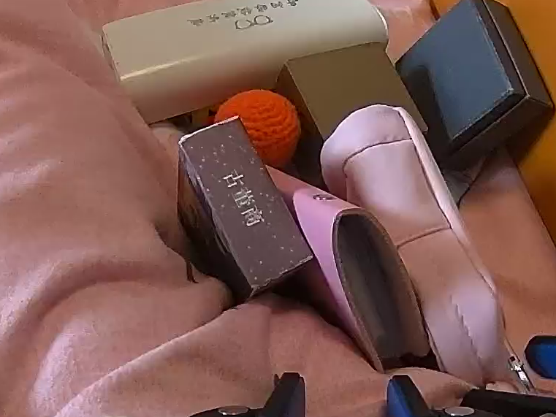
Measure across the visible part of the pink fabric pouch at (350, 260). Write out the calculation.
Physical span ~ 3.3 cm
Opposite edges: (301, 285), (391, 240)
Apparent span = sqrt((391 - 301)**2 + (285 - 240)**2) = 101 px
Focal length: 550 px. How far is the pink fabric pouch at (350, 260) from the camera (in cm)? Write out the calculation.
Depth = focal length * physical span / apparent span = 550 * 3.3 / 101 = 18.0 cm
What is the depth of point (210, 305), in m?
0.165
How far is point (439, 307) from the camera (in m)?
0.187
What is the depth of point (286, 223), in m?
0.173
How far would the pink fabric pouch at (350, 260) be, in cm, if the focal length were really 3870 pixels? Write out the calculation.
Depth = focal length * physical span / apparent span = 3870 * 3.3 / 101 = 126.4 cm
